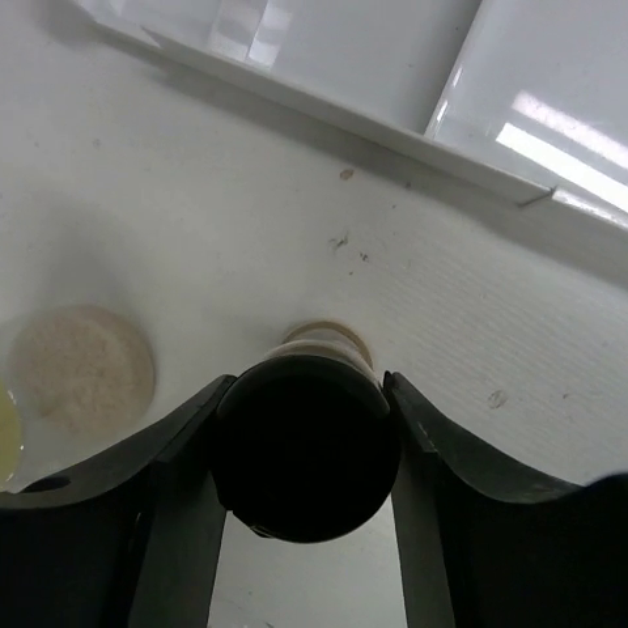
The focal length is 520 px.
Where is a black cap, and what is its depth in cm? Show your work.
Pixel: (305, 441)
Opposite edges: (305, 356), (305, 542)
Apparent size = 542 − 356 = 186 px
True size ≈ 3.9 cm
Depth = focal length × true size ÷ apparent size = 520 × 3.9 ÷ 186 = 10.9 cm
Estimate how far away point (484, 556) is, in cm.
5.3
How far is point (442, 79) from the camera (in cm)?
19.3
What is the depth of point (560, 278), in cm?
19.9
